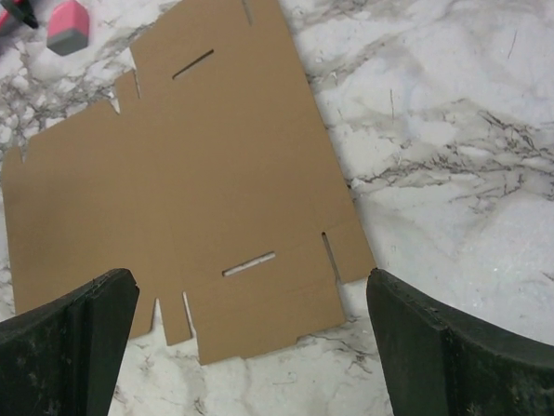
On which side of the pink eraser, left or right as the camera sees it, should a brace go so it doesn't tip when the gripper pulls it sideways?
right
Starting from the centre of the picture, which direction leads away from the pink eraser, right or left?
right
